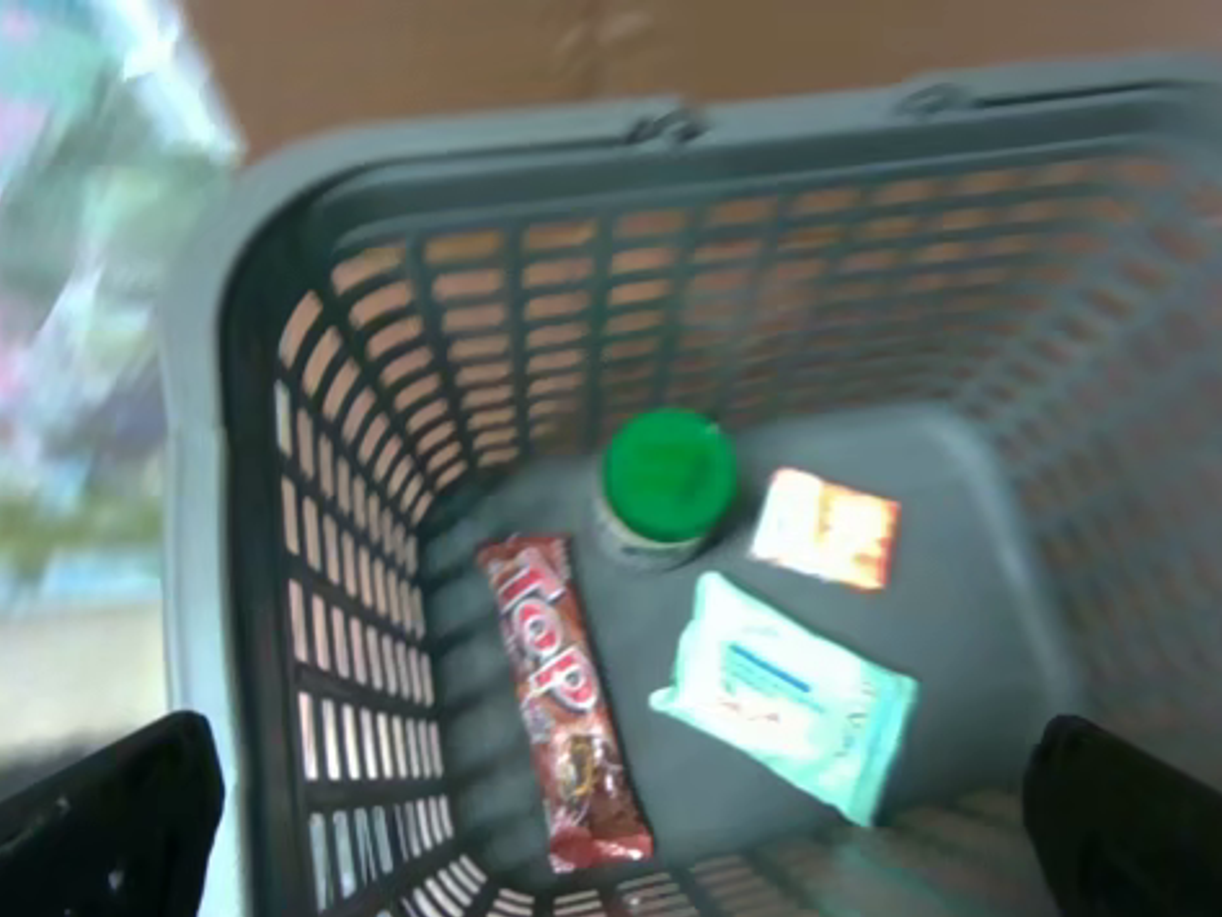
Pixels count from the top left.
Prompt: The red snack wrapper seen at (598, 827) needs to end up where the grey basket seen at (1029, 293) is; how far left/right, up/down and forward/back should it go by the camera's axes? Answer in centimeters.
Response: 22.0 centimetres right, 27.1 centimetres up and 0.3 centimetres forward

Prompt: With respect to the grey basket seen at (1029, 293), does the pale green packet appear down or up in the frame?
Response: down

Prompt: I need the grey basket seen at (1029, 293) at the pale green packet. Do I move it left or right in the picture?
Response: left

